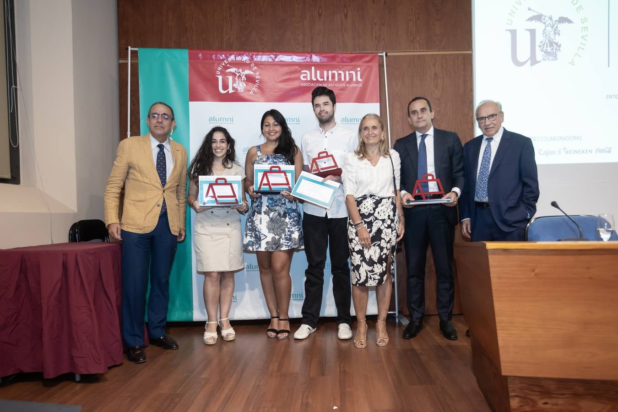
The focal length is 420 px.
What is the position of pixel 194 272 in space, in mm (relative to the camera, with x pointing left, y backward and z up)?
(1023, -3732, -592)

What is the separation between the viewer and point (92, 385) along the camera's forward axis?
2385 mm

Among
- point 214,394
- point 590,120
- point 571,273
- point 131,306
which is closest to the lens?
point 571,273

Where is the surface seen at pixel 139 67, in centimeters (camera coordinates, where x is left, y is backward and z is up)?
(151, -371, 124)

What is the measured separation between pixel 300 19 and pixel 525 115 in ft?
7.45

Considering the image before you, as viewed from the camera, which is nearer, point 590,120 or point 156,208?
point 156,208

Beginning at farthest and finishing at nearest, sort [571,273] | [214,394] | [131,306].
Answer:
[131,306] > [214,394] > [571,273]

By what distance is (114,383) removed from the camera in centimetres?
240

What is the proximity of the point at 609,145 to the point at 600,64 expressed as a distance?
712mm

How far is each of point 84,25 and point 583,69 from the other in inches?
169

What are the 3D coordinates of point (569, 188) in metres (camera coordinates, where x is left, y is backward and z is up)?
(-2.35, -3.76, 0.16)

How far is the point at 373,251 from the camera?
115 inches

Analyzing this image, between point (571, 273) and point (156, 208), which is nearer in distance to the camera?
point (571, 273)

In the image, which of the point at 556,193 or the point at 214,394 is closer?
the point at 214,394

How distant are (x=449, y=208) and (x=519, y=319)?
1758mm

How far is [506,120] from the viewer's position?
3729 millimetres

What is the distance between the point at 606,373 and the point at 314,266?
199cm

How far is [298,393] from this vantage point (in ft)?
7.21

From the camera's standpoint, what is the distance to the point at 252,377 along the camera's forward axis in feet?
7.98

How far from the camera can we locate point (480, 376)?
6.88ft

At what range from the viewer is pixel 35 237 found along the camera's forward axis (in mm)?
2838

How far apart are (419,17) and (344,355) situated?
322 cm

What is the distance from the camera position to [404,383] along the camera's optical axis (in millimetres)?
2289
